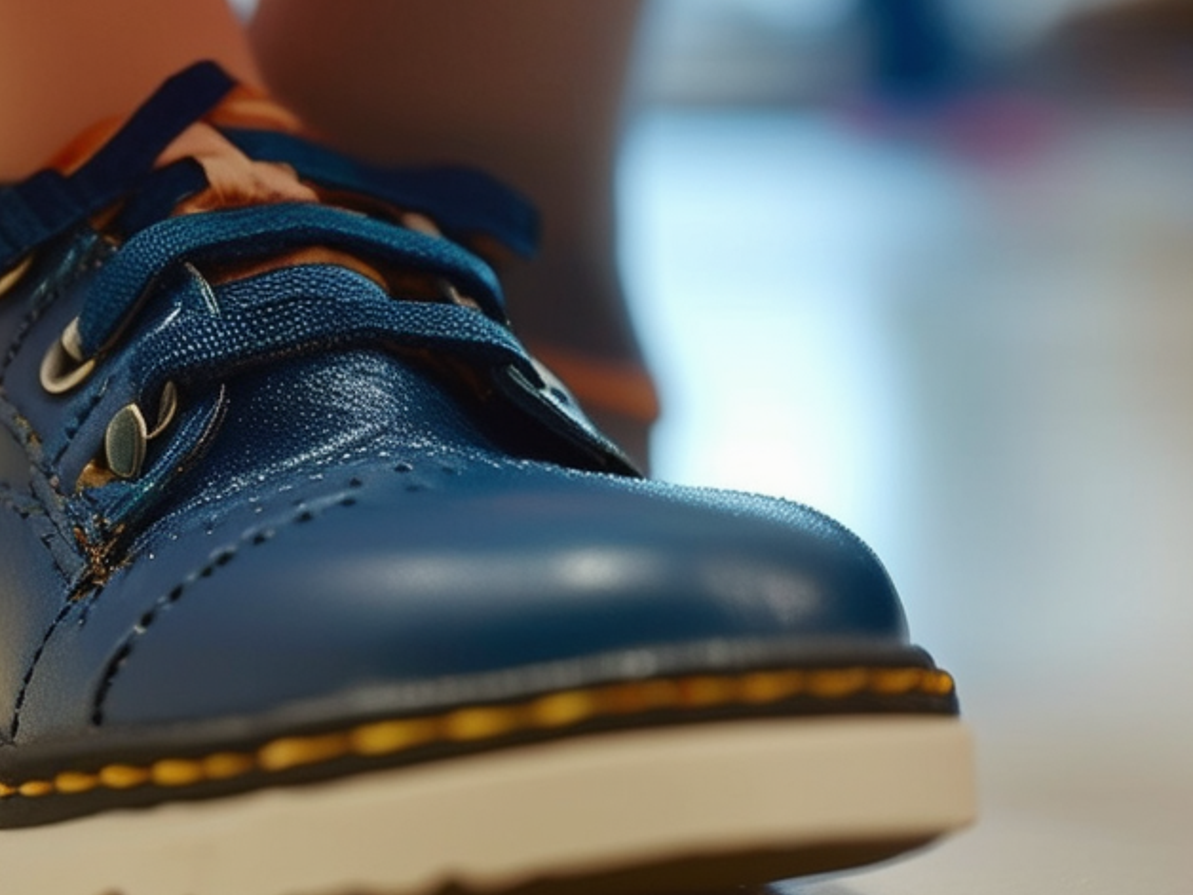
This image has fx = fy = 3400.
Depth comparison between the white rubber sole and the gray sock: which is farther? Answer in a sentence. That's the gray sock.
How far apart, point to point, are the white rubber sole at pixel (x=430, y=819) and the shoe toe cap at pixel (x=472, y=591)? Tell me briefly. 19mm
the depth at the blue leather shoe? Tell me briefly. Depth: 280mm.
Whats the length of the shoe toe cap
Tell me briefly. About 63mm, I think.
